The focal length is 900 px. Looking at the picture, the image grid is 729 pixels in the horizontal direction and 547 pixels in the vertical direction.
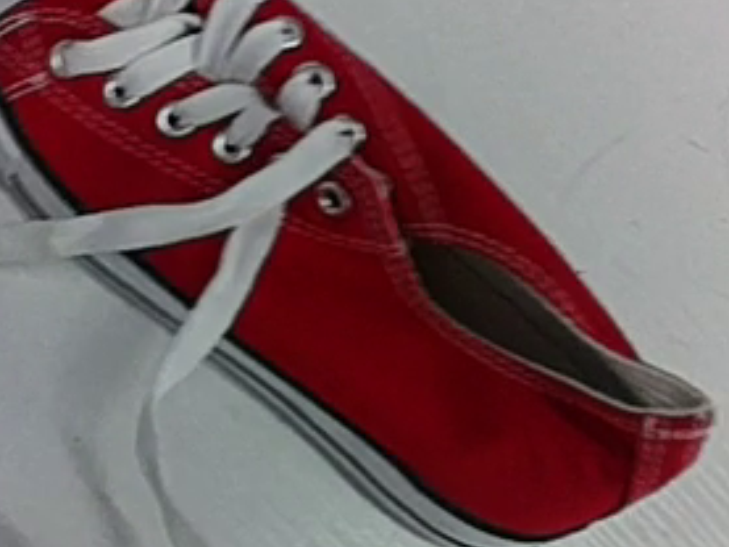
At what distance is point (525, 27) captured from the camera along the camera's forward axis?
0.308 meters

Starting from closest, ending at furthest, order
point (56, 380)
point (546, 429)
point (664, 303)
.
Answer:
point (546, 429) < point (56, 380) < point (664, 303)

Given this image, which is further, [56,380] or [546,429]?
[56,380]

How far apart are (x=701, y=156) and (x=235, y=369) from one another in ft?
0.617

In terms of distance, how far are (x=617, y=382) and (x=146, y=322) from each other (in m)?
0.124

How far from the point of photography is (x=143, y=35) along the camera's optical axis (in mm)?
216

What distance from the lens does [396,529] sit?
0.237m

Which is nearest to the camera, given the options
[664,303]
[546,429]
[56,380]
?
[546,429]

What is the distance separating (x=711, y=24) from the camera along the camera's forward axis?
0.338m

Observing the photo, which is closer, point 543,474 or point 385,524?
point 543,474

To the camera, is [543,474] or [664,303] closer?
[543,474]

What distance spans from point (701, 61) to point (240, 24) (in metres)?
0.199

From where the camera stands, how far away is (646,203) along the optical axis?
11.71 inches

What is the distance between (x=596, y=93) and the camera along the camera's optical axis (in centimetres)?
30.7

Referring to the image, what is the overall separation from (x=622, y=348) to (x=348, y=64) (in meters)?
0.098

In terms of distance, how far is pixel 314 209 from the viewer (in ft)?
0.726

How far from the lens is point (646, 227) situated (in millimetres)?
294

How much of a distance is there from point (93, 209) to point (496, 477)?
0.118 meters

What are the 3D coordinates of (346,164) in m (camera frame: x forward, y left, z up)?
(0.221, 0.005, 0.027)

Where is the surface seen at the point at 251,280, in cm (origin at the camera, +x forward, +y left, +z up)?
(21.7, 2.8, -0.2)

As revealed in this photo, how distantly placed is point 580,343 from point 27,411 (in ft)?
0.463

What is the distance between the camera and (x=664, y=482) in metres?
0.199

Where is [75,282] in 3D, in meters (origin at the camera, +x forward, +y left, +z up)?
(0.236, 0.079, -0.002)
